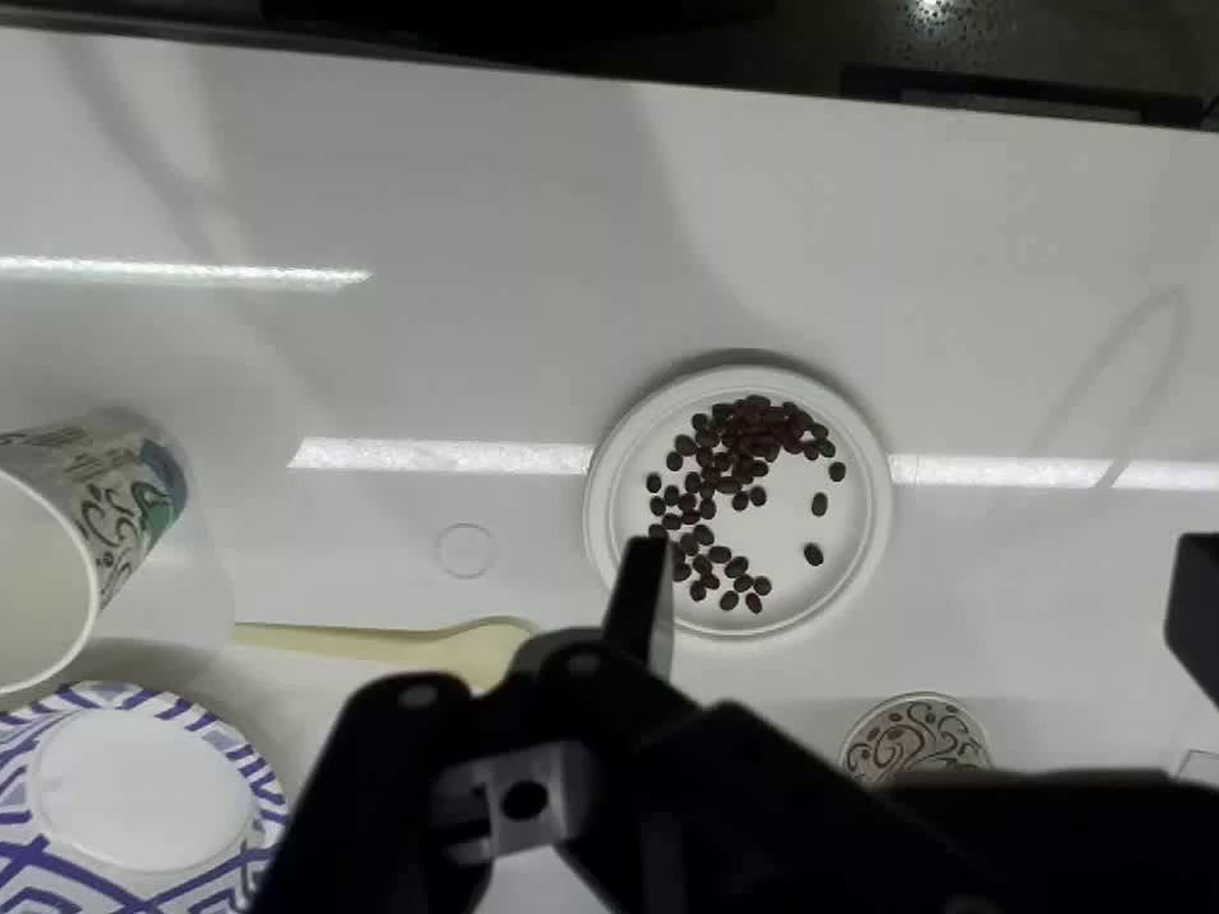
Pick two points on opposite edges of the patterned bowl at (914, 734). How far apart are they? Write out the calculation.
Actual size ~ 7.4 cm
Edge pixels: (843, 746), (979, 726)
Apparent size = sqrt((979 - 843)**2 + (746 - 726)**2) = 137 px
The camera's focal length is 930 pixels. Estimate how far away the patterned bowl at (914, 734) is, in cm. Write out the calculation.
Distance from the camera = focal length * actual size / apparent size = 930 * 7.4 / 137 = 50.2 cm
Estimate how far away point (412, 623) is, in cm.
46.2
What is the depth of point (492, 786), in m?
0.110
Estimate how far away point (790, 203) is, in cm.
42.2
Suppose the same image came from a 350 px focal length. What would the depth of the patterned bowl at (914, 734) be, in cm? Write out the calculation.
Distance from the camera = focal length * actual size / apparent size = 350 * 7.4 / 137 = 18.9 cm
